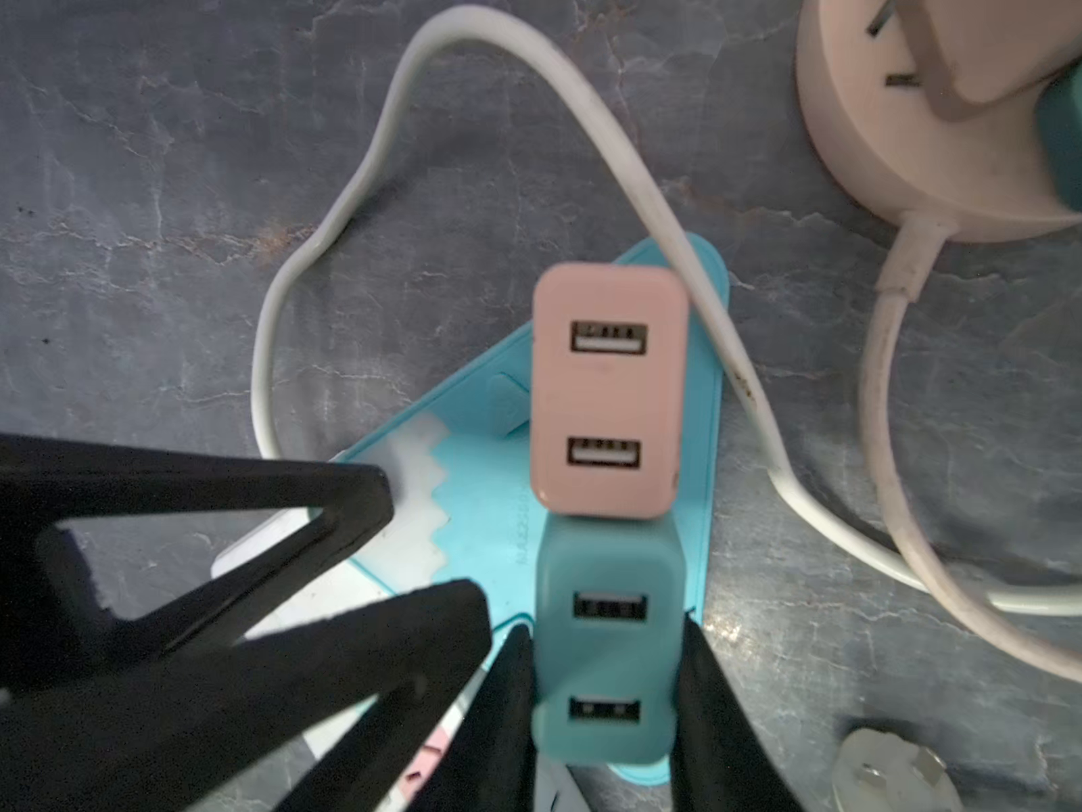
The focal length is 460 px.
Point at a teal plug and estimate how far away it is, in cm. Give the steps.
Pixel: (605, 556)
Endpoints: (533, 640), (681, 640)
Size in pixels = 681 − 533 = 148 px
True size ≈ 2.5 cm
Depth = focal length × true size / size in pixels = 460 × 2.5 / 148 = 7.8 cm
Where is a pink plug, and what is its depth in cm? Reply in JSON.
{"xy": [608, 394], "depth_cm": 7.6}
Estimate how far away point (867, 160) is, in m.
0.111
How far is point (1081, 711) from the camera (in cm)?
13.6
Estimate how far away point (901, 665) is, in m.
0.147
